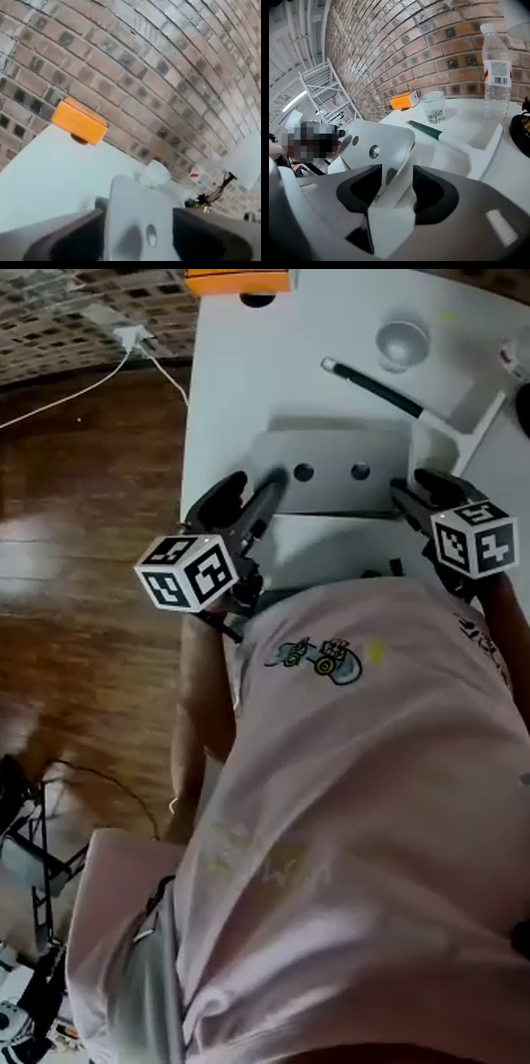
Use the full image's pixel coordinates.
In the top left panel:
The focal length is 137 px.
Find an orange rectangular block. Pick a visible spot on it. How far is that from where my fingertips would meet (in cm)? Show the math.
Where the fingertips would meet: pixel (137, 207), depth ≈ 11.0 cm
Orange rectangular block: pixel (79, 120), depth ≈ 34.9 cm
Ahead = object depth − fingertip depth = 34.9 − 11.0 = 23.9 cm
Right of the fingertips ≈ -13.4 cm
Down from the fingertips ≈ -11.6 cm
Distance = √(ahead² + right² + down²) = √(23.9² + (-13.4)² + (-11.6)²) = 29.8 cm
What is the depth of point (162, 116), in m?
0.481
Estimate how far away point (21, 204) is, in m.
0.142
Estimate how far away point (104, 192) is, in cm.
27.1
